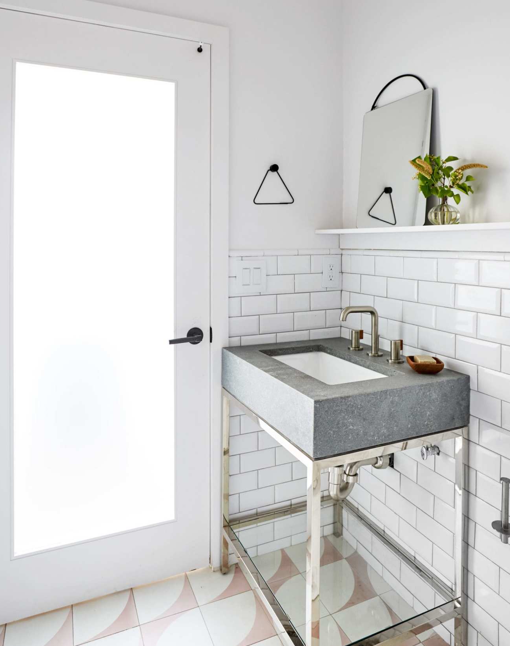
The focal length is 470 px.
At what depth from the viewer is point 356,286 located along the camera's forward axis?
2.07 meters

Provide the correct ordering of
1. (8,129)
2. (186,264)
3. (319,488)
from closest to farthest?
(319,488), (8,129), (186,264)

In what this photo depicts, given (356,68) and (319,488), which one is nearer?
(319,488)

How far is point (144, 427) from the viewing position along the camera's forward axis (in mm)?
1857

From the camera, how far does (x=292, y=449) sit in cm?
140

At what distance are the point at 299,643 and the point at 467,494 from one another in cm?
69

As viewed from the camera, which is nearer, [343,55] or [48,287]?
[48,287]

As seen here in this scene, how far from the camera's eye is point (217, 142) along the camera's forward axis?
6.04ft

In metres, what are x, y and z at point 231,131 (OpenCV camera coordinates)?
(-0.09, -0.77, 1.88)

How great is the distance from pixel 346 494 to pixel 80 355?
3.78 feet

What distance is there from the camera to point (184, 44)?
69.3 inches

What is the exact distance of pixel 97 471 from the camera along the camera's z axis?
1.80 meters

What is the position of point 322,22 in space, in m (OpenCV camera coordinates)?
(0.29, -1.29, 2.02)

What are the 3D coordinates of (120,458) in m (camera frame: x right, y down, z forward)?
(-0.52, 0.52, 1.83)

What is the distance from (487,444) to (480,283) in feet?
1.62

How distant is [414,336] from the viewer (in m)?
1.75

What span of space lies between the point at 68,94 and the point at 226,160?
0.60m

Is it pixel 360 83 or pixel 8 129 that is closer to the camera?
pixel 8 129

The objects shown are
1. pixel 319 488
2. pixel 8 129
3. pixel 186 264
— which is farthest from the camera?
pixel 186 264

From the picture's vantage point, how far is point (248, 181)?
1.93m

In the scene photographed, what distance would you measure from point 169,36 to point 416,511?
198cm

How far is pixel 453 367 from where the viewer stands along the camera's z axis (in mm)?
1577

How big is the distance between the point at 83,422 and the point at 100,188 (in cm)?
87
